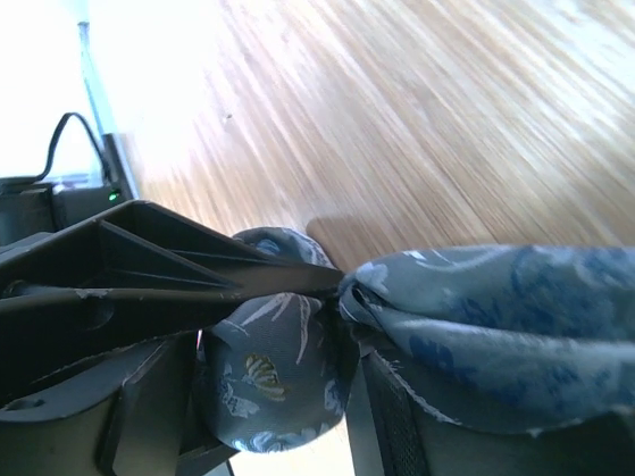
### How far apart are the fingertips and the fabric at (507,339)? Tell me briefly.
The fabric at (507,339) is located 0.08 meters from the end effector's fingertips.

